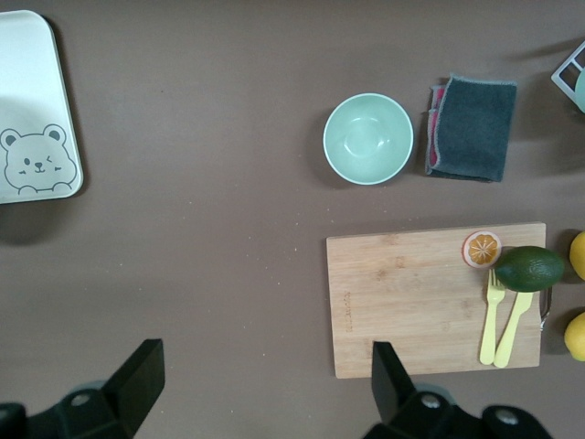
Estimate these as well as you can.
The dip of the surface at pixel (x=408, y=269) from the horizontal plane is 0 deg.
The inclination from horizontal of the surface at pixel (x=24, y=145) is 1 deg.
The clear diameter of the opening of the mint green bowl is 4.3 inches.
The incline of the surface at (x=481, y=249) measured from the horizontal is 1 deg.
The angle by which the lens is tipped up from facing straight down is 10 deg.
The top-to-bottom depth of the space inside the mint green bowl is 1.6 inches.
